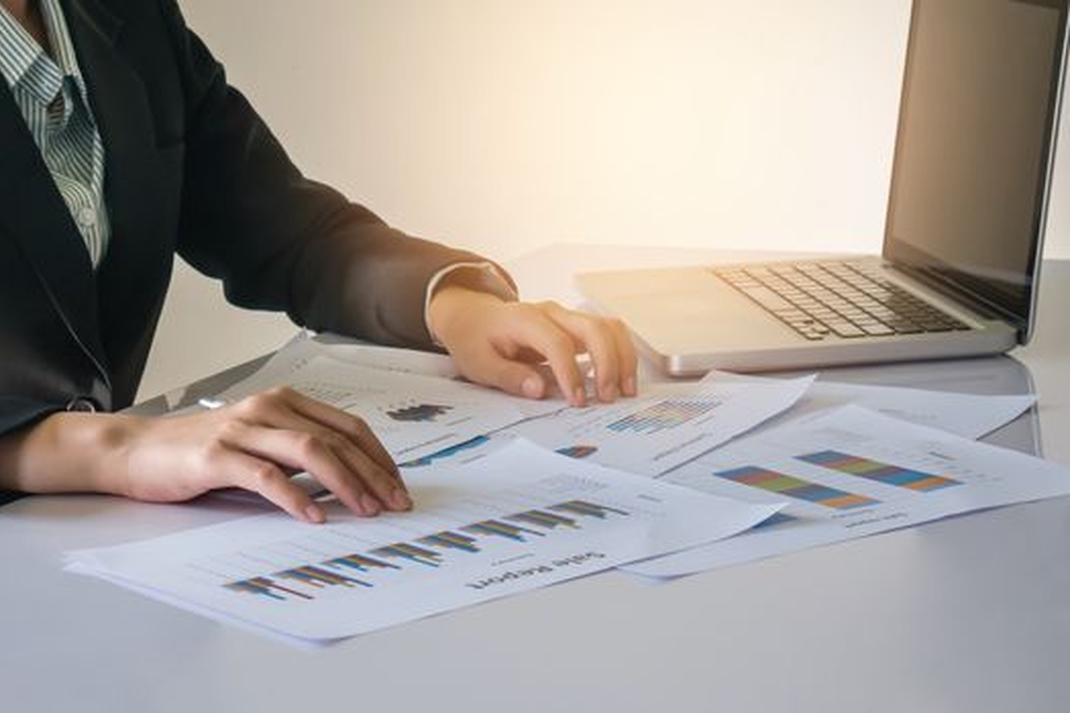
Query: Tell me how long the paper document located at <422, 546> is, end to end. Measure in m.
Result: 0.33 m
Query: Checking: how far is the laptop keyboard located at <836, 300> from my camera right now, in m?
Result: 1.71 m
